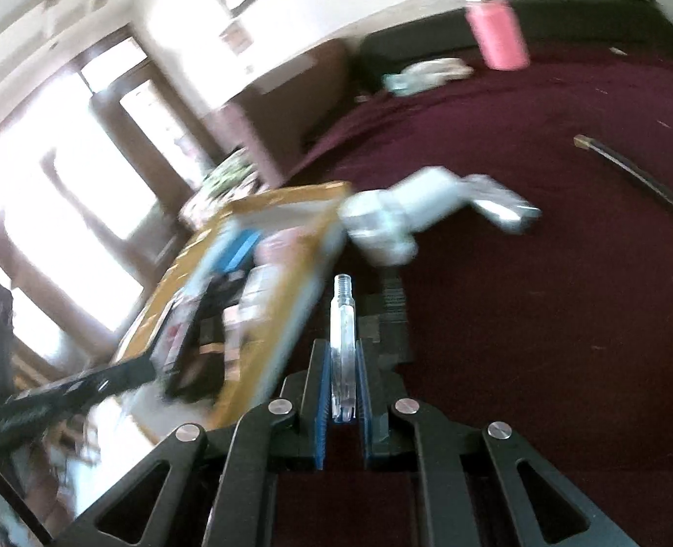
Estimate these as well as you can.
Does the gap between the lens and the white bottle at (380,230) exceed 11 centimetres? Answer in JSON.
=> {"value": true}
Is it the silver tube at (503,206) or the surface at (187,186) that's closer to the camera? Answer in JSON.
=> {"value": "silver tube at (503,206)"}
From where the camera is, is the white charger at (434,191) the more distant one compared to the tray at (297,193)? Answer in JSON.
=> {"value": false}
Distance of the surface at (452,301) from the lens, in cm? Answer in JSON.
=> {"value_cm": 18.2}
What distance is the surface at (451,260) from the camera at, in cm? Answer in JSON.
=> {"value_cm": 20.5}
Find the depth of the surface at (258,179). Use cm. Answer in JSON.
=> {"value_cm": 164.2}
